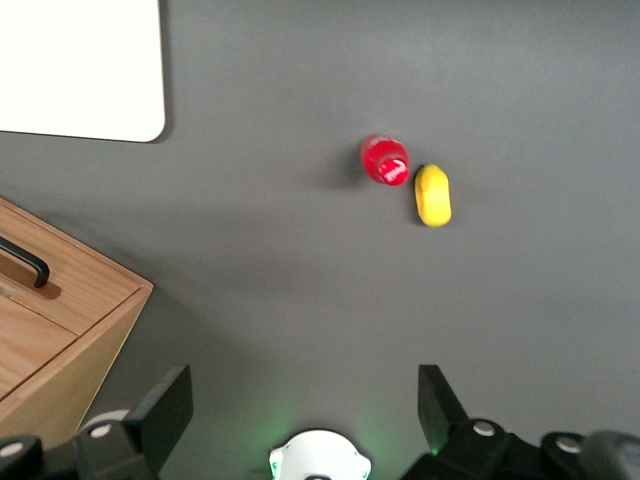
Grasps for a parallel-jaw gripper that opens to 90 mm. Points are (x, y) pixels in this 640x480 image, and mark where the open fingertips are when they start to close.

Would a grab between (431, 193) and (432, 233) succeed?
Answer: No

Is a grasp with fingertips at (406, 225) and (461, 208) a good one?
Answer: Yes

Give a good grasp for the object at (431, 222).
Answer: [[408, 197], [451, 191]]

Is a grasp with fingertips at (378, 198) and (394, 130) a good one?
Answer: Yes

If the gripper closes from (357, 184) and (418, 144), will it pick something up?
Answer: Yes

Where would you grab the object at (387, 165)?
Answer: [[366, 181], [406, 146]]

